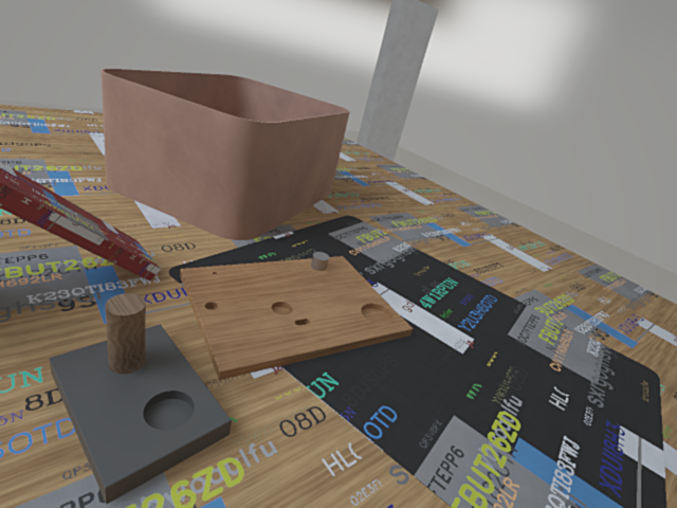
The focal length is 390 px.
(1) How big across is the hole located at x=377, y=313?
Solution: 33 mm
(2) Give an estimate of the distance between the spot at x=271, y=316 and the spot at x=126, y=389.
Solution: 126 mm
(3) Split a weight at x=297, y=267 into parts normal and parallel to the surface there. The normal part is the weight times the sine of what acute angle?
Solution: 90 deg
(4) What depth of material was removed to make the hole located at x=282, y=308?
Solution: 6 mm
